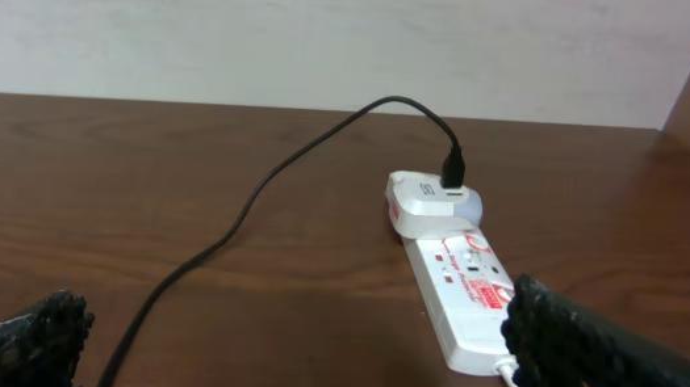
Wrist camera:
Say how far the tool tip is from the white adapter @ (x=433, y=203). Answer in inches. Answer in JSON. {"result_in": 10.3}
